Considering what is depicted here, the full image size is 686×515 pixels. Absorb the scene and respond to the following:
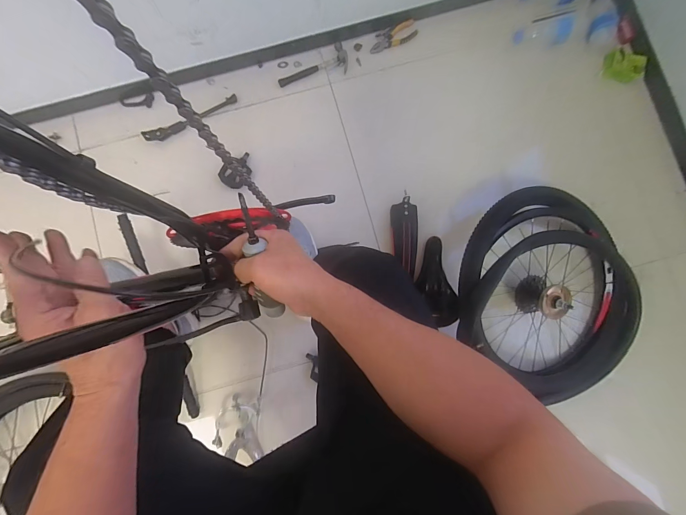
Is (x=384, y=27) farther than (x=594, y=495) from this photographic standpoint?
Yes

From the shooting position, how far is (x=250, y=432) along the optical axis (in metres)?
0.851

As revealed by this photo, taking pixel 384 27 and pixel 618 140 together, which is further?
pixel 384 27

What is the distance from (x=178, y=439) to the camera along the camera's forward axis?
448 millimetres

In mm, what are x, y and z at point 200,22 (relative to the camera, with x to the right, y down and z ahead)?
(-371, -610, 806)

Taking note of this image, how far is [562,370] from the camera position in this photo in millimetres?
789

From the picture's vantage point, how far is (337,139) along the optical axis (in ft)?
2.987

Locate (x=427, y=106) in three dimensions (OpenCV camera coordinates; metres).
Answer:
(0.252, -0.449, 0.924)

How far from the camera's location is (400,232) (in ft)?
2.817

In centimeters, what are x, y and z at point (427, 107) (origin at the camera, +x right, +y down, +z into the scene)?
(25.2, -44.5, 92.2)

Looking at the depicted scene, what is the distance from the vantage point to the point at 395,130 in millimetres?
923

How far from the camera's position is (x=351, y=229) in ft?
2.889

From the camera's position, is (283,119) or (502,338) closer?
(502,338)

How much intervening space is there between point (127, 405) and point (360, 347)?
219 mm

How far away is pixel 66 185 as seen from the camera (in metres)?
0.215

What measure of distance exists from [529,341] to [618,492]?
0.676m

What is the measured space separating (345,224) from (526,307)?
0.524 meters

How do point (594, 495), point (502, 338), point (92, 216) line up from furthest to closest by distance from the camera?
1. point (92, 216)
2. point (502, 338)
3. point (594, 495)

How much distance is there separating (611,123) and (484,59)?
0.394 m

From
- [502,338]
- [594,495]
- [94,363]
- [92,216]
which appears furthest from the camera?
[92,216]

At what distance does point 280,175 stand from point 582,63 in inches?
37.90

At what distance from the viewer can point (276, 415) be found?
0.861 m

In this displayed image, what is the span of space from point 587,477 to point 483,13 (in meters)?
1.130
